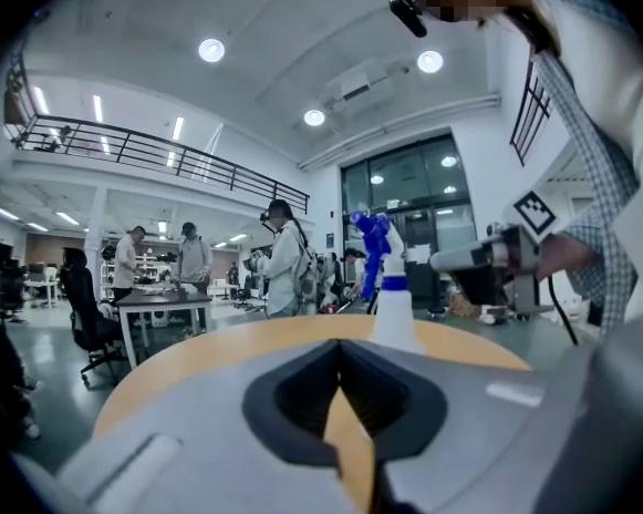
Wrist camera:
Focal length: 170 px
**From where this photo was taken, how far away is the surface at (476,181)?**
Seen from the camera, the surface at (476,181) lies at a depth of 2.34 meters.

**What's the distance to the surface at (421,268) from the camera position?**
The surface at (421,268) lies at roughly 3.32 meters from the camera.

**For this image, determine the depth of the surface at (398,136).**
The z-distance from the camera to the surface at (398,136) is 3.32 meters.

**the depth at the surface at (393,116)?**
The surface at (393,116) has a depth from the camera of 3.18 meters.

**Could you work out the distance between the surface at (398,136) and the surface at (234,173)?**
Measured in 3D, the distance from the surface at (398,136) to the surface at (234,173) is 3.96 meters.

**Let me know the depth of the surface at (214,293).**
From the lens, the surface at (214,293) is about 4.15 meters away.

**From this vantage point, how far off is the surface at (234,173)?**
From where the picture was taken, the surface at (234,173) is about 3.27 meters away.

